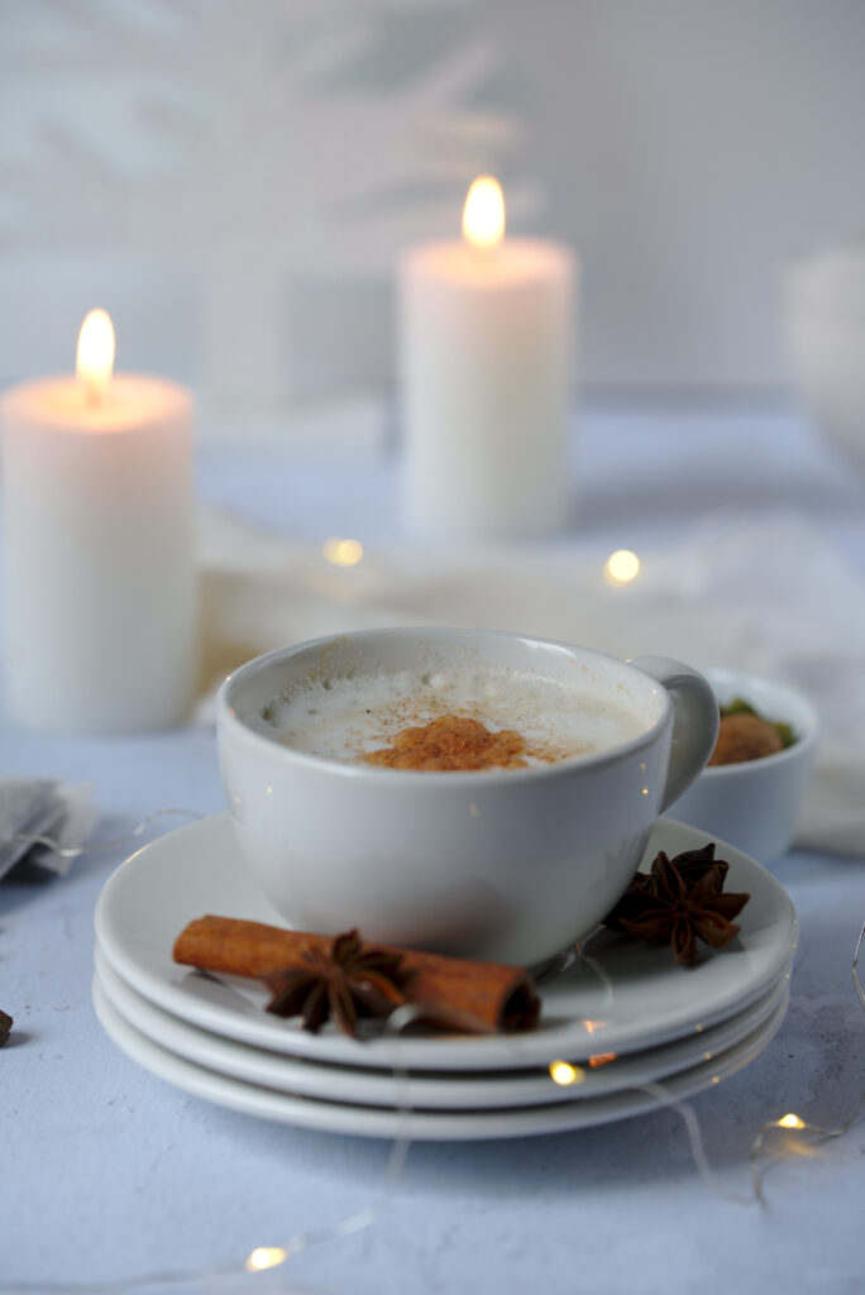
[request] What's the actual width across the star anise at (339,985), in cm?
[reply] ~2.9 cm
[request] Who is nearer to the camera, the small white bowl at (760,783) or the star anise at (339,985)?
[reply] The star anise
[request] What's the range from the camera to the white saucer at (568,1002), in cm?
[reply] ~48.7 cm
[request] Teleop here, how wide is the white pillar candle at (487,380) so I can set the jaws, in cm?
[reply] ~7.3 cm
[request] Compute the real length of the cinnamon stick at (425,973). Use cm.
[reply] ~7.7 cm
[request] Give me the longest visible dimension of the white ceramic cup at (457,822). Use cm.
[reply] ~10.0 cm
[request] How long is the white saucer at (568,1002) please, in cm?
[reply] ~14.5 cm
